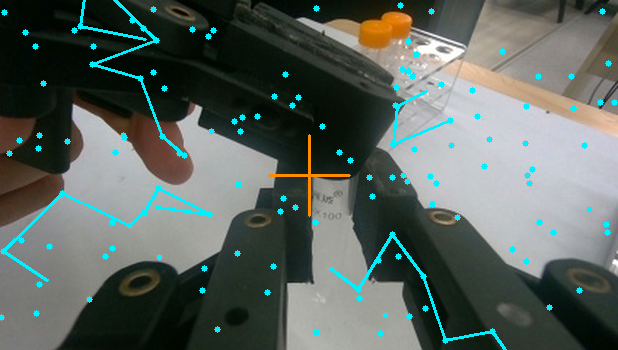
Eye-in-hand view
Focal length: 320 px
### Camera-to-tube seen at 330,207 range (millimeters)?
About 97 millimetres.

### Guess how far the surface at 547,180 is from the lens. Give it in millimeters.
About 280 millimetres.

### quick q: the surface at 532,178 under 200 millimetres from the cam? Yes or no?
No.

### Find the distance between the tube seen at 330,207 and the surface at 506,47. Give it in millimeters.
About 2705 millimetres.

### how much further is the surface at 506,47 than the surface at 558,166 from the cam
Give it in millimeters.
About 1934 millimetres.

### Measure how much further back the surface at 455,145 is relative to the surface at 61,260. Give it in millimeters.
About 99 millimetres.

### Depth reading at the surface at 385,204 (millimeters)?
About 77 millimetres.

